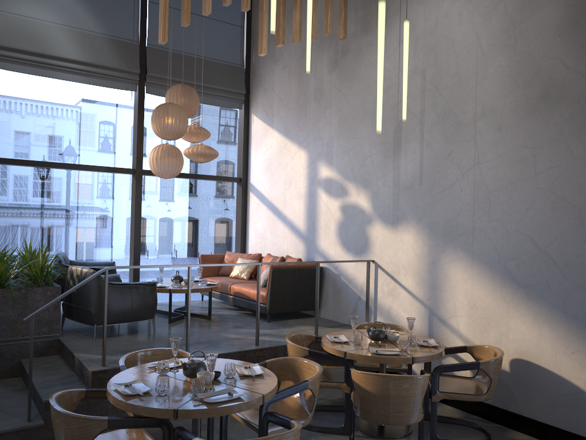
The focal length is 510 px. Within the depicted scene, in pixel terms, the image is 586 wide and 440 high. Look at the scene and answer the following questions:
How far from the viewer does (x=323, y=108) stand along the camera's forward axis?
701 centimetres

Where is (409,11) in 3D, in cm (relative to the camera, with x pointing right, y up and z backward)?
(132, 236, -575)

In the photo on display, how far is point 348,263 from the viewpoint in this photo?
6.50 meters

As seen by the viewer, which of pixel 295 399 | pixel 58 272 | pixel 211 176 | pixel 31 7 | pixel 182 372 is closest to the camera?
pixel 182 372

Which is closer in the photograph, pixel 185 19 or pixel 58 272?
pixel 185 19

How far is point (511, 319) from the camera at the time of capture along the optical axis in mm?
4630

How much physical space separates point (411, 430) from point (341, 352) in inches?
39.5

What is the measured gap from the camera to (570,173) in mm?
4231

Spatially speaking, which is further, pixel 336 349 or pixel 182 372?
pixel 336 349

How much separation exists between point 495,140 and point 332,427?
3020 millimetres

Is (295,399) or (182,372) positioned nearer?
(182,372)

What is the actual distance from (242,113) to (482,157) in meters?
4.81

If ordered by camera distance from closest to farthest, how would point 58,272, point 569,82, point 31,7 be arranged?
point 569,82, point 58,272, point 31,7

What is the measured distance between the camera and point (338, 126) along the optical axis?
22.1 feet

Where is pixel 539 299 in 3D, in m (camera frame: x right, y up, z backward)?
(2.15, -0.69, -4.42)

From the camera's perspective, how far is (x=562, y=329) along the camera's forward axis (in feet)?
13.9

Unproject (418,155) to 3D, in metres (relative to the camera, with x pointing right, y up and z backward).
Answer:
(1.38, 0.71, -5.59)

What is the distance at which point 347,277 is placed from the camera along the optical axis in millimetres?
6516

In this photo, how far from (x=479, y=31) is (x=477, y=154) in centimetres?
122

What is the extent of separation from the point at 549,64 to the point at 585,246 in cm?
160

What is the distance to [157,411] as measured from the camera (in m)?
2.82

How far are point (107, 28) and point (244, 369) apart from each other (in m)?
5.88

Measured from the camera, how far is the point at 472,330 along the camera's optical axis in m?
4.96
